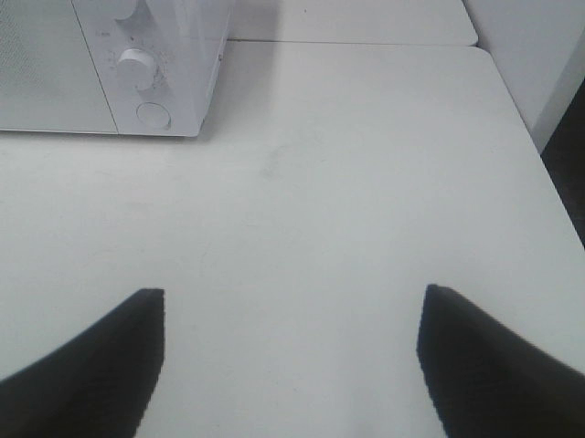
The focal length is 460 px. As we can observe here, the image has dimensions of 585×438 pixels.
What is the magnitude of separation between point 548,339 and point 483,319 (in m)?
0.347

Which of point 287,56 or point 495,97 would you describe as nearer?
point 495,97

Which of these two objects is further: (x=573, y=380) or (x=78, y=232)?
(x=78, y=232)

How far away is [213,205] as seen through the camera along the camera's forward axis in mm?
479

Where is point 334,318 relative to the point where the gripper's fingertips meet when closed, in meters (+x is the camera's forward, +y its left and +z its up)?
(0.275, -0.036, -0.070)

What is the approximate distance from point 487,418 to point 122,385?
2.80 inches

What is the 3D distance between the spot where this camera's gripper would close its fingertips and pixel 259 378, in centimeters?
26.6

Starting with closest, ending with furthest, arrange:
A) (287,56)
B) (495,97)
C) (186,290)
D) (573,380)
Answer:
(573,380), (186,290), (495,97), (287,56)

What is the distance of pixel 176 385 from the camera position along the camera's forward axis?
14.11 inches

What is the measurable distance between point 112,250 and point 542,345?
39.1 centimetres

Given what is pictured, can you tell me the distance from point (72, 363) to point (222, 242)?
1.212ft

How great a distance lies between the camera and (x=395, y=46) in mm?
690

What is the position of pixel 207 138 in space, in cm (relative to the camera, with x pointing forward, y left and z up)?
(55.0, 10.2, 7.6)

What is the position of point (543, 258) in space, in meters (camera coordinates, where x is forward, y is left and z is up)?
(0.439, -0.239, -0.055)

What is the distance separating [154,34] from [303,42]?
1.034 ft

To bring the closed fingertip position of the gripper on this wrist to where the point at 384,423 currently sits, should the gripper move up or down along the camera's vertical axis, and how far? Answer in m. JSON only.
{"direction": "down", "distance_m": 0.133}

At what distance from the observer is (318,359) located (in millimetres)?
372

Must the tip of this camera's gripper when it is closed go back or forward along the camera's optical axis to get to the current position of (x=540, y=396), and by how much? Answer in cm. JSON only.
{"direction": "back", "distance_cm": 5.0}

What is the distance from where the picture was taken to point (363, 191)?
1.625 ft

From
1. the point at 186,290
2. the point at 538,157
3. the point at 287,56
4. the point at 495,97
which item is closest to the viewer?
the point at 186,290

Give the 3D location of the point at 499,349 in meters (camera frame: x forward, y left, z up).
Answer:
(0.085, -0.038, -0.028)

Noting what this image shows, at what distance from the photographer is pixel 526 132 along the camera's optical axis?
56.3 centimetres

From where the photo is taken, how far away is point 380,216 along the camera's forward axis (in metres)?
0.471

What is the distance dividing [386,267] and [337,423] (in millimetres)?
147

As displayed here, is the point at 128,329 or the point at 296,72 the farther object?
the point at 296,72

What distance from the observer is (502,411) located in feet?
0.266

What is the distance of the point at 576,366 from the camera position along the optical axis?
14.57 inches
